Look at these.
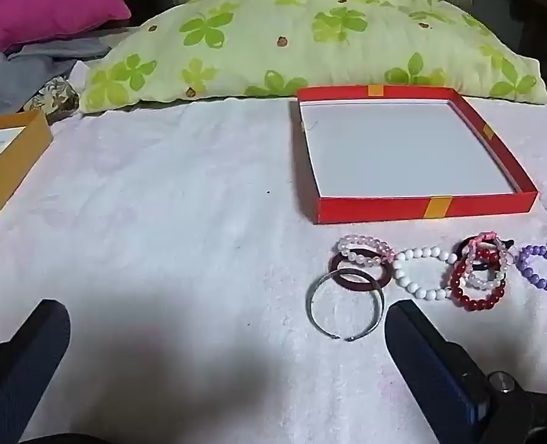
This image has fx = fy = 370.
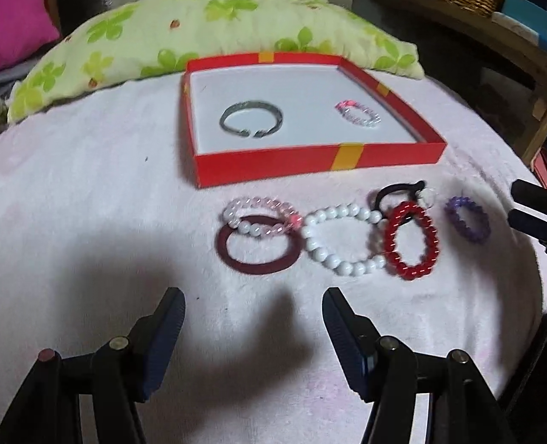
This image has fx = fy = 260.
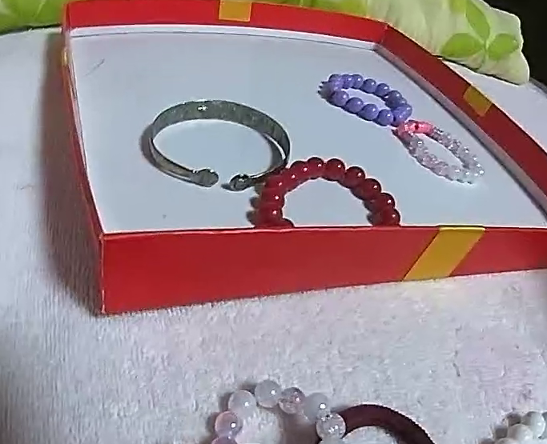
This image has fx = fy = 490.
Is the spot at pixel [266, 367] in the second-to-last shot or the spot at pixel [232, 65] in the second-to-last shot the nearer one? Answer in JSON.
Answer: {"result": "spot at pixel [266, 367] in the second-to-last shot"}
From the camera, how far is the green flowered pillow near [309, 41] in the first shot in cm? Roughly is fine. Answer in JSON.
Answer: {"result_cm": 55}
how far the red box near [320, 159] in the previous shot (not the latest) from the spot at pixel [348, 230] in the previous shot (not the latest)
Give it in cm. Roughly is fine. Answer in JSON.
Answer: {"result_cm": 6}
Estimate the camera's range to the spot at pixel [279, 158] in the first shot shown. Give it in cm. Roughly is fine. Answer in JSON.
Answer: {"result_cm": 46}
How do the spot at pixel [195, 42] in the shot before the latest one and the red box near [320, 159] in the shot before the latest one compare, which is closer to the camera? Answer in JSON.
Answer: {"result": "red box near [320, 159] in the shot before the latest one"}
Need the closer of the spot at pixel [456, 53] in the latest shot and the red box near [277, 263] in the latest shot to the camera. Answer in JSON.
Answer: {"result": "red box near [277, 263] in the latest shot"}
